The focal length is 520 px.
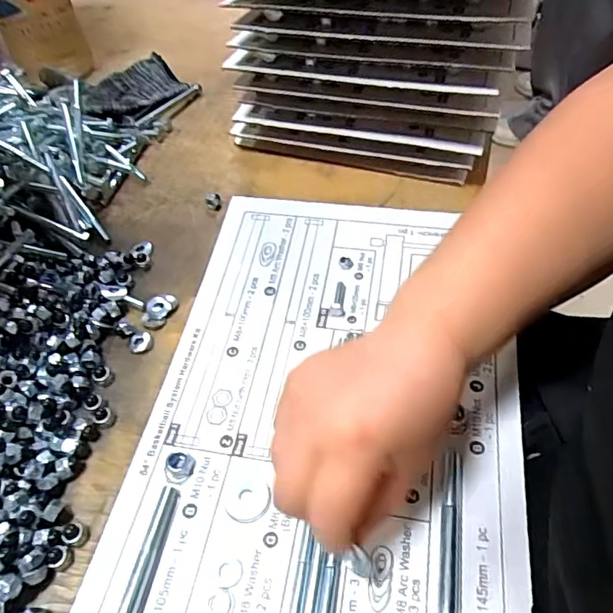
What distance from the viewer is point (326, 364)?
0.26m

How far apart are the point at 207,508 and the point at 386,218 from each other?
0.883 feet

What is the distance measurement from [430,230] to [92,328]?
281 millimetres

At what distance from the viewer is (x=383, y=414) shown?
23.0 centimetres

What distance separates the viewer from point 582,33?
143.9cm

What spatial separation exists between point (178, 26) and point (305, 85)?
38.8 centimetres

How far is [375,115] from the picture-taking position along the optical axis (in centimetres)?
46.6

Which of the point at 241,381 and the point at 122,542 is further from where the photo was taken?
the point at 241,381

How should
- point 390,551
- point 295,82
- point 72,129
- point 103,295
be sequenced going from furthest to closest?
point 72,129, point 295,82, point 103,295, point 390,551

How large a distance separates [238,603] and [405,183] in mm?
379

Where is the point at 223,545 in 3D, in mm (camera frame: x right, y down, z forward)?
(-48, 137, 298)

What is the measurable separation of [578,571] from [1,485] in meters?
0.31

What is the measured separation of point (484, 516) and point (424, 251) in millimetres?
207

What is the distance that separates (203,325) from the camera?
397 millimetres

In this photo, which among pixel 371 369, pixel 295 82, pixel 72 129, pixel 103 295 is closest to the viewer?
pixel 371 369

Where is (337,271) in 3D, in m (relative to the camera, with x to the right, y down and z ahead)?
(0.025, -0.028, 0.418)

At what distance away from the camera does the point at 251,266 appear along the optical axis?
43.0 cm

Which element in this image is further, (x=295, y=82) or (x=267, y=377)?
(x=295, y=82)

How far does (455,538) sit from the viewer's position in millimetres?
286

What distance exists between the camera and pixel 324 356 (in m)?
0.28

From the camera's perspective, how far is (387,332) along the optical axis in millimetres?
273

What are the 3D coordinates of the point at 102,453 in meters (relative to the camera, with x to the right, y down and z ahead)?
(-0.135, 0.097, 0.344)

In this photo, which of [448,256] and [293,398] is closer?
[293,398]
